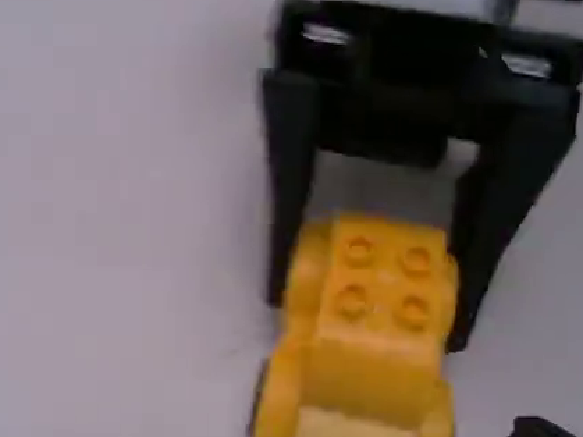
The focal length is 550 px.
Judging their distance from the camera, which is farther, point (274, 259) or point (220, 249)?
point (220, 249)

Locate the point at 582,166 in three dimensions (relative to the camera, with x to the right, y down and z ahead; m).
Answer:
(0.141, -0.025, 0.280)

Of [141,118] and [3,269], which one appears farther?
[141,118]

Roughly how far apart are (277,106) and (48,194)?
0.463 feet

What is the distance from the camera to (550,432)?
0.086 metres

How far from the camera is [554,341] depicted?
22.3 centimetres

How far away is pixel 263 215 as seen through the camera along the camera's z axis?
0.258 m

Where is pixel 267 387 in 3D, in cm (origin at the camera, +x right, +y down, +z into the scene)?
(-0.8, 5.5, 17.3)

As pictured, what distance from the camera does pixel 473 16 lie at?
5.76 inches

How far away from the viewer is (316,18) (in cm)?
19.5

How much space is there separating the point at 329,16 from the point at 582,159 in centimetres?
16.2

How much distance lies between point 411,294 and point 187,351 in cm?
9.6

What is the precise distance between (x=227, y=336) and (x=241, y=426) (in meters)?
0.037

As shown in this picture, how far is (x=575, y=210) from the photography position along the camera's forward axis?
10.37 inches

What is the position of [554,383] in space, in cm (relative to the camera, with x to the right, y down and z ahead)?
(10.0, 6.3, 21.3)

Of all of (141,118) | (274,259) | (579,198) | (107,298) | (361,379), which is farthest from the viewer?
(141,118)

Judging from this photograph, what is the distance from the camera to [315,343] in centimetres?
16.8

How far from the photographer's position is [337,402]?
0.169m

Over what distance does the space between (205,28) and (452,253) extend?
0.225 meters

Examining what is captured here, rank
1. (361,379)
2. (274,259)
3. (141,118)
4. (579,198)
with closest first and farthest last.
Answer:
(361,379)
(274,259)
(579,198)
(141,118)

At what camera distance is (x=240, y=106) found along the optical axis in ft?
0.991

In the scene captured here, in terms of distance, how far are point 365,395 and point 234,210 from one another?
12.0 cm

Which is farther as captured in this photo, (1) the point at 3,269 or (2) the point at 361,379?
(1) the point at 3,269
